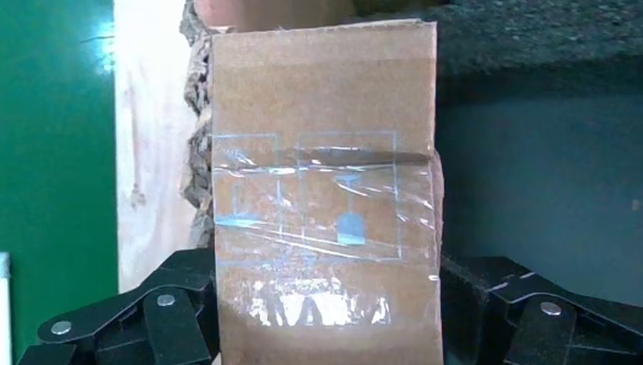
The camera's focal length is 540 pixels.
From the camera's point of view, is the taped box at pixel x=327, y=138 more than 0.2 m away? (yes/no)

no

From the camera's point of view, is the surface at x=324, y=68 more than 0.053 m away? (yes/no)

yes

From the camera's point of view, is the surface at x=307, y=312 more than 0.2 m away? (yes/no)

no

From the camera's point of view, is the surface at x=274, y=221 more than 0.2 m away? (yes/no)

no

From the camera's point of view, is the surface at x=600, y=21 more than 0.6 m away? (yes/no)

no

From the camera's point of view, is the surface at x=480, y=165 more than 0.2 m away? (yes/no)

yes

